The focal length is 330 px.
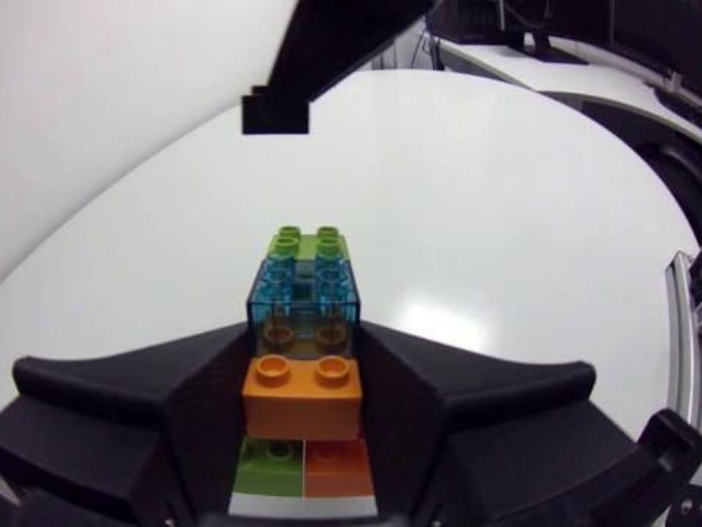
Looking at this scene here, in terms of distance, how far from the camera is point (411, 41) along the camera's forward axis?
1116 mm

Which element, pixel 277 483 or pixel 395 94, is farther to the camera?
pixel 395 94

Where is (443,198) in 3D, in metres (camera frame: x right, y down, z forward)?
(0.116, -0.078, 0.394)

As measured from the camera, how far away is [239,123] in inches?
23.55

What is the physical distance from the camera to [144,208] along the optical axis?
42.9 centimetres

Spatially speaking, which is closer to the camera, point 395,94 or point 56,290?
point 56,290

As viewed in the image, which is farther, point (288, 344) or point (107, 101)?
point (107, 101)

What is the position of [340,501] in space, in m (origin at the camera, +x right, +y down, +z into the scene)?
(-0.001, 0.165, 0.188)

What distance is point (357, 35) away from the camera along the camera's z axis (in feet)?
0.341

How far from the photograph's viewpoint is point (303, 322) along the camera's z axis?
0.094m

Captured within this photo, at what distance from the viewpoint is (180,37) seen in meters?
0.492

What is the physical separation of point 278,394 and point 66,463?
6.2 cm

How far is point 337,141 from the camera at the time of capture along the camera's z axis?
1.663ft

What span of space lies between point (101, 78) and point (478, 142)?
0.664 meters

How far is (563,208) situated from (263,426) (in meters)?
0.432

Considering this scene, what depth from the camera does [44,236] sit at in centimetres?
41.2

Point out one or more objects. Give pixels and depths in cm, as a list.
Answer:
- orange brick [304,394]: 8.4 cm
- free green brick [306,243]: 13.5 cm
- translucent blue brick [306,306]: 9.3 cm

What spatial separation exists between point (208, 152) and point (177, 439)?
57.9cm
